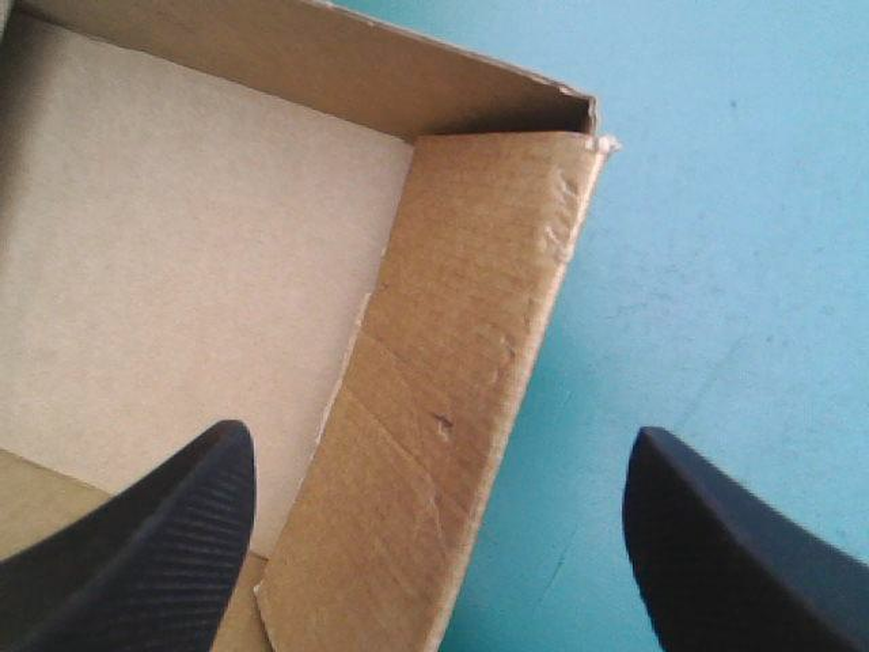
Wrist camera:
lateral offset of the box @ column 291, row 216 from the gripper fingers?
(A) left 0.06 metres
(B) right 0.06 metres
A

How far in the gripper's pointing direction does the box @ column 291, row 216 lie beyond the fingertips?
(A) 0.16 metres
(B) 0.22 metres
A

